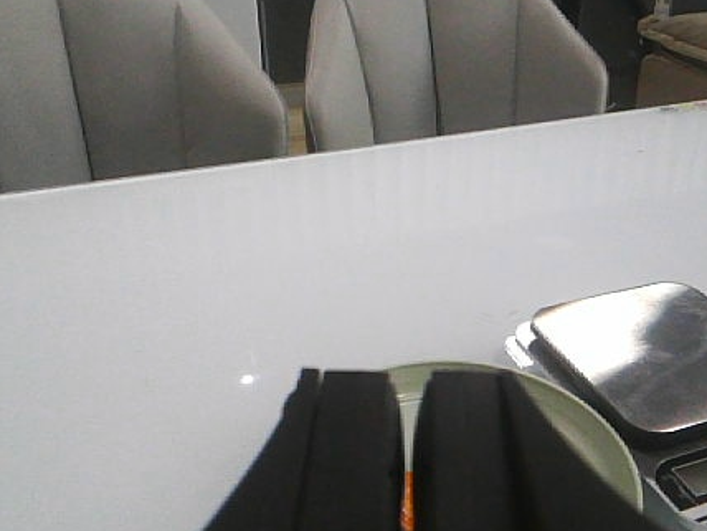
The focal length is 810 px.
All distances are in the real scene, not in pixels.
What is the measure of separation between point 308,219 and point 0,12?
586 mm

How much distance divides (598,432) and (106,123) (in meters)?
0.92

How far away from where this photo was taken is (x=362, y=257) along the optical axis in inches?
28.78

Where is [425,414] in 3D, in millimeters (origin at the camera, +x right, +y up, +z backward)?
(10, -20, -108)

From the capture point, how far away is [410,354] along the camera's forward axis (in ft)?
1.94

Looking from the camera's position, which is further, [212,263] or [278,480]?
[212,263]

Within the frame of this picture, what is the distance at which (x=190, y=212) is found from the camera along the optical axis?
83.1 centimetres

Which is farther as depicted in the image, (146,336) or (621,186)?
(621,186)

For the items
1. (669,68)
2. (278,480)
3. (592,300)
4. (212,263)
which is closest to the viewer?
(278,480)

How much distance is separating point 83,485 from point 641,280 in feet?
1.49

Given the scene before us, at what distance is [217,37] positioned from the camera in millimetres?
1150

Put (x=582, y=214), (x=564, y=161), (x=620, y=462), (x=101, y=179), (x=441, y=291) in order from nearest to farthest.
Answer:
(x=620, y=462) → (x=441, y=291) → (x=582, y=214) → (x=564, y=161) → (x=101, y=179)

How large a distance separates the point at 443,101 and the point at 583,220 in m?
0.60

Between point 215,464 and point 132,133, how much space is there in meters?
0.78

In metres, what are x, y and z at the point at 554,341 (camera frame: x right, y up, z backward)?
(0.133, -0.050, -0.531)

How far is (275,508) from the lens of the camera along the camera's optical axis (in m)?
0.08

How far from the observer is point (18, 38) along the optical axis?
1.11 m

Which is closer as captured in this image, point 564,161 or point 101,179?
point 564,161

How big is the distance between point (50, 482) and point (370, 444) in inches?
17.71

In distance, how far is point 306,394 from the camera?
4.25 inches

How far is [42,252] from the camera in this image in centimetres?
76.3

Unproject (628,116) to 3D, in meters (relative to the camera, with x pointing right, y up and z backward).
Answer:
(0.369, 0.199, -1.061)

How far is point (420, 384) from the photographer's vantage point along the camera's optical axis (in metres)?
0.53
